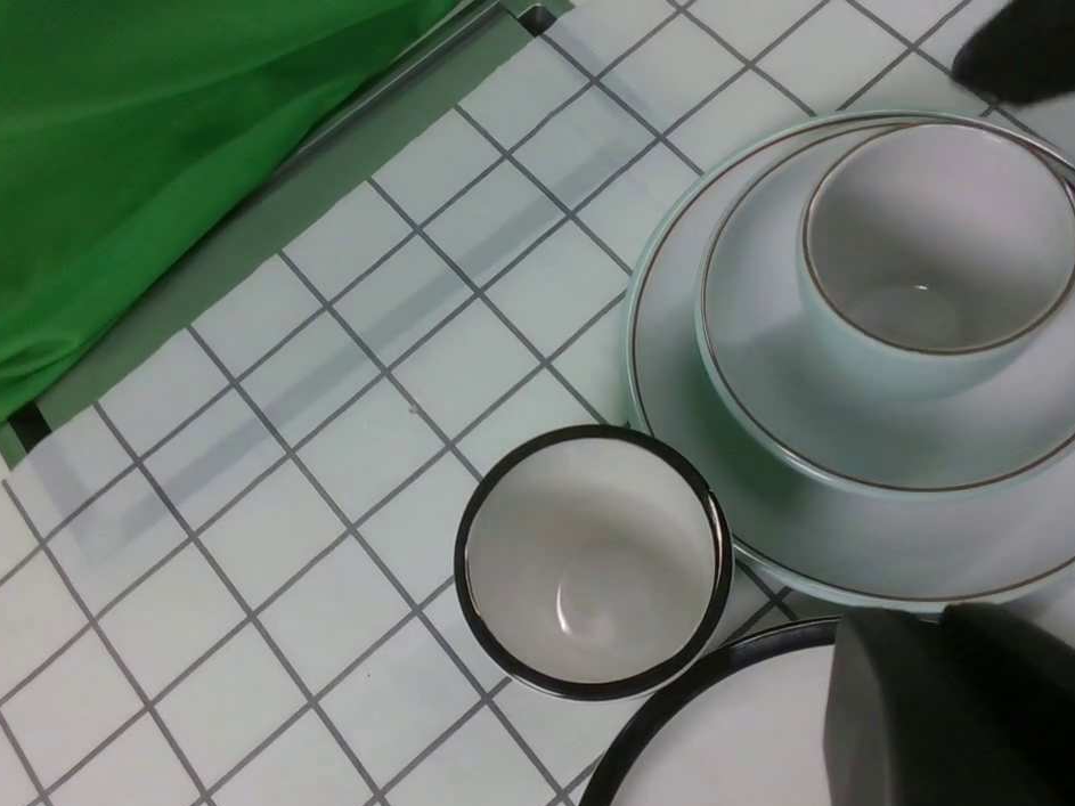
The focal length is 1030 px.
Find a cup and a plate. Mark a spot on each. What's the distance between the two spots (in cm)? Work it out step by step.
Cup: pixel (591, 531), depth ≈ 33.3 cm
Plate: pixel (925, 554), depth ≈ 32.7 cm
Gap in the image plane ≈ 10.5 cm
Depth gap = 33.3 − 32.7 = 0.6 cm
Straight-line distance = √(gap in the image plane² + depth gap²) = √(10.5² + 0.6²) = 10.5 cm
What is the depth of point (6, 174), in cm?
37.3
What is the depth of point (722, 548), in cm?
27.5
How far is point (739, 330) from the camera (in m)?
0.338
